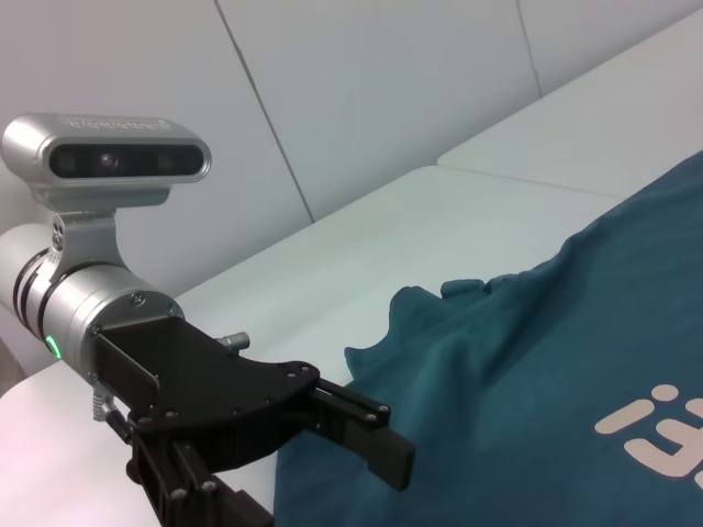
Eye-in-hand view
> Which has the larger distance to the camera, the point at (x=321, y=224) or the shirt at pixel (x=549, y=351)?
Comparing how far the point at (x=321, y=224) and the shirt at pixel (x=549, y=351) are from the camera, the farther is the point at (x=321, y=224).
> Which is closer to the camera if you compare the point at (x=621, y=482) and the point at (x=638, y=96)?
Looking at the point at (x=621, y=482) and the point at (x=638, y=96), the camera sits closer to the point at (x=621, y=482).
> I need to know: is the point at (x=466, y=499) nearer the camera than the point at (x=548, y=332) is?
yes
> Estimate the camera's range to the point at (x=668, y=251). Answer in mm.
The point at (x=668, y=251) has a depth from the camera of 485 millimeters.
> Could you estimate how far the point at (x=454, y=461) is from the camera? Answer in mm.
The point at (x=454, y=461) appears at a camera distance of 380 millimeters.
